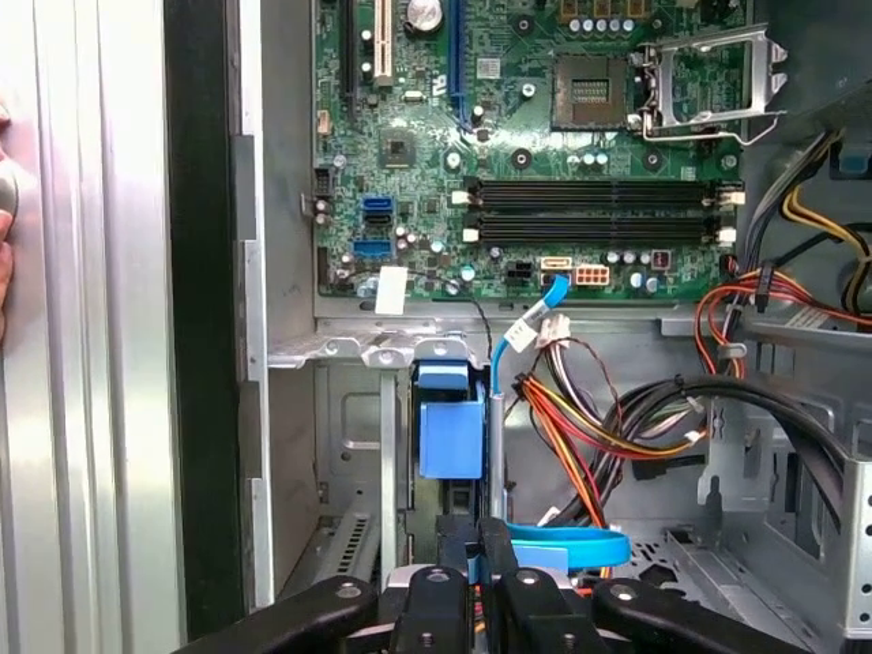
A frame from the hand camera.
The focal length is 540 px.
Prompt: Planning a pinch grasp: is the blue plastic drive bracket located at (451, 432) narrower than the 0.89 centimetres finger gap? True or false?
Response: false

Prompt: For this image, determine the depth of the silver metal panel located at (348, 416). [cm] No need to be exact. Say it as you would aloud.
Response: thirty-four centimetres

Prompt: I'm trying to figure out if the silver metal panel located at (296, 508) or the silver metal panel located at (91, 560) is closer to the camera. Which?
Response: the silver metal panel located at (296, 508)

